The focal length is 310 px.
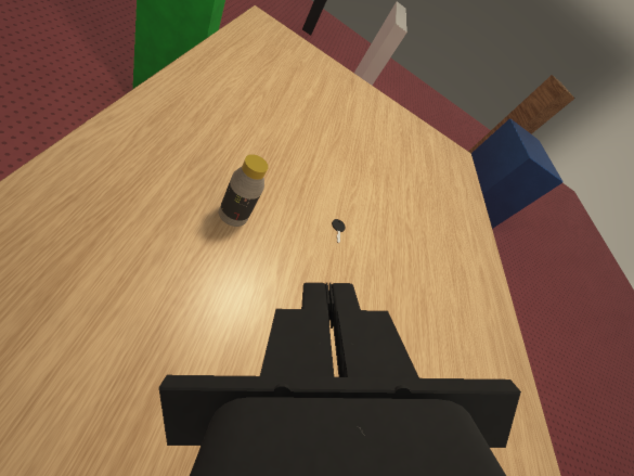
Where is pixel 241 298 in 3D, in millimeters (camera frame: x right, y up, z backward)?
(-96, -77, -390)

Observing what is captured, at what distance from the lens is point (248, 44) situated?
77.2 centimetres

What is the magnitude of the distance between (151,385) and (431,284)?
1.590 ft

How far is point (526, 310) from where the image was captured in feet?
7.632

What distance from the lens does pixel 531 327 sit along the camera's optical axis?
2228 millimetres

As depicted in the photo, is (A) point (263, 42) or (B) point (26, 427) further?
(A) point (263, 42)

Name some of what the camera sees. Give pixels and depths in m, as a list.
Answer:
- bottle (243,191): 0.393 m
- key (338,228): 0.548 m

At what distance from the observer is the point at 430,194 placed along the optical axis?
2.607 feet

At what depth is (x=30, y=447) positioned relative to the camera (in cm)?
23.8

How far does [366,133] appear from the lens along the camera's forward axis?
812 mm

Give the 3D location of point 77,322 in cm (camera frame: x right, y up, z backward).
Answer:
(-23.0, -8.2, -29.7)

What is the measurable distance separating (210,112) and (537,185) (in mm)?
2523

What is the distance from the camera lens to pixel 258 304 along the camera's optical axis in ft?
1.301

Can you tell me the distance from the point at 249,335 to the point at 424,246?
428 mm

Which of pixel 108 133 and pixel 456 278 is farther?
pixel 456 278

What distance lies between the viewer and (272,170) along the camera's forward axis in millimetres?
554

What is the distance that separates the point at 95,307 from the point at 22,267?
76 millimetres

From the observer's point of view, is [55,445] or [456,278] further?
[456,278]
